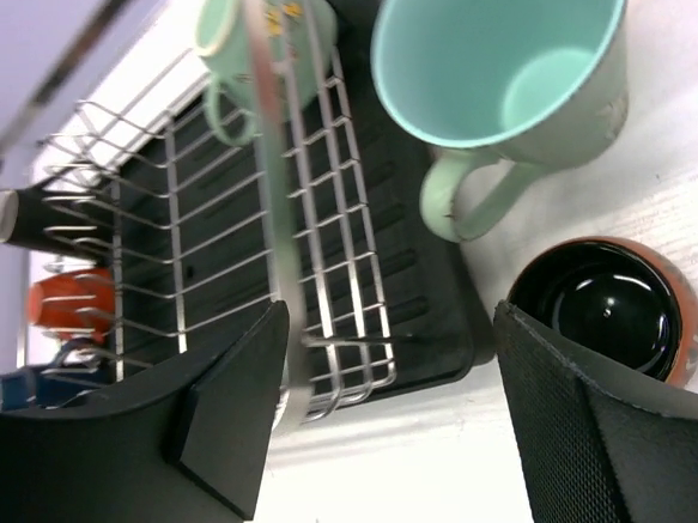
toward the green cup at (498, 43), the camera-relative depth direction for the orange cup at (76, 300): closer
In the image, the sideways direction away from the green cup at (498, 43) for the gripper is left.
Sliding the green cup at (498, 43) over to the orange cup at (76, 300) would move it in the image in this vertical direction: down.
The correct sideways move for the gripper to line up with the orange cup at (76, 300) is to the left.
